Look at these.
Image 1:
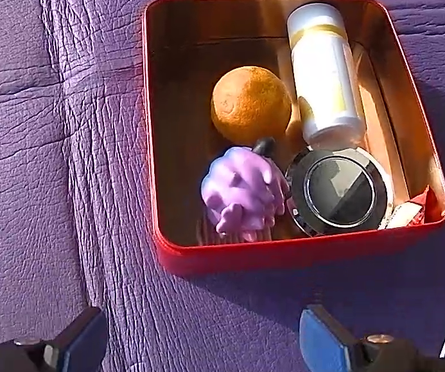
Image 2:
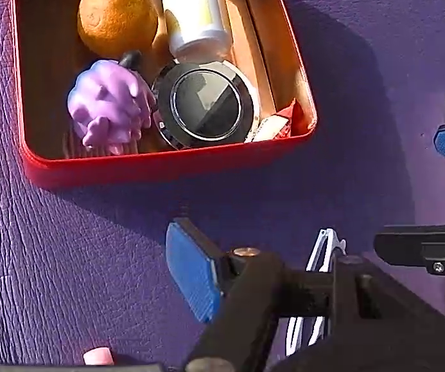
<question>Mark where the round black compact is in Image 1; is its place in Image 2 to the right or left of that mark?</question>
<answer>left</answer>
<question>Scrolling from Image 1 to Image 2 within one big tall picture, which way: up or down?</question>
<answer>down</answer>
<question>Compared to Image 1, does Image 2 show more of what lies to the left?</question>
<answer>no</answer>
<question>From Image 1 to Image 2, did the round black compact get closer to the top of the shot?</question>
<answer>yes</answer>
